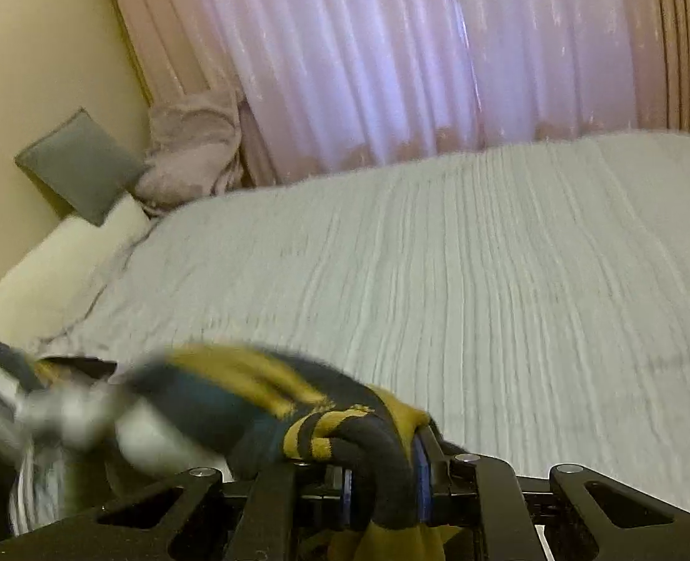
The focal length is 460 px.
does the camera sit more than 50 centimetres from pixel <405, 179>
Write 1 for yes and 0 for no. 1
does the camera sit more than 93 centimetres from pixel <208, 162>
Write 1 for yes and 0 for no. 1
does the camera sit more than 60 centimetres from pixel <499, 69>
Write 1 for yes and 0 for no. 1
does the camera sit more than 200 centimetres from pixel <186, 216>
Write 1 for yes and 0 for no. 0
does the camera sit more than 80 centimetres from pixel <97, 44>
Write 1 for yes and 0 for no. 1
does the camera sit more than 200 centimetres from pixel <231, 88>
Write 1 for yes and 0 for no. 0
